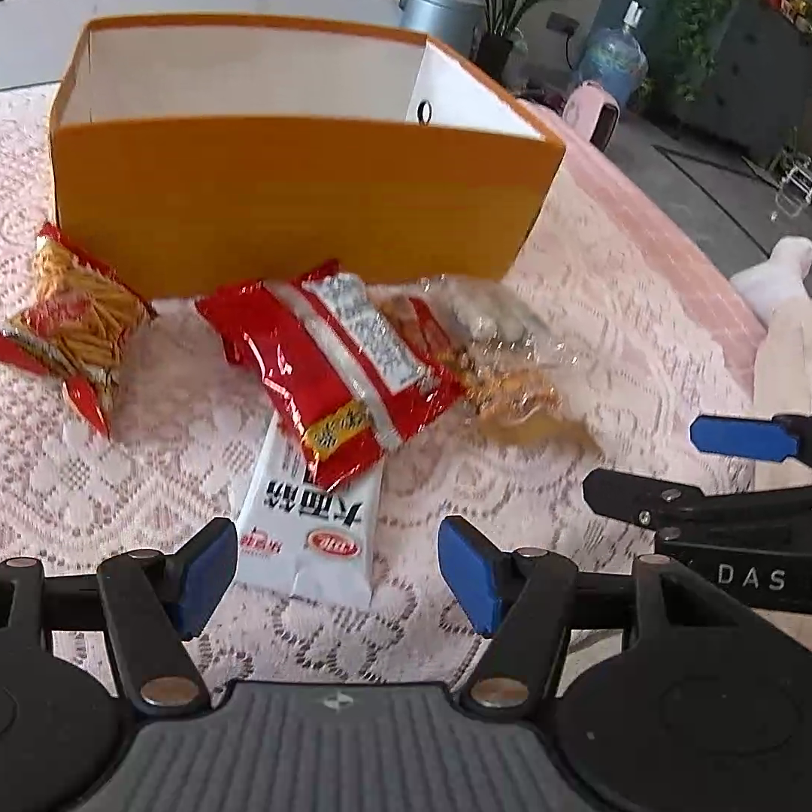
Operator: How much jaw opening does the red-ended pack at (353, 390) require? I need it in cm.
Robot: I'd say 7 cm.
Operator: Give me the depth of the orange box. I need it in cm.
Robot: 24 cm.
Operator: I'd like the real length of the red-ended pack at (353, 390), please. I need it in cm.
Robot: Best guess, 10 cm.
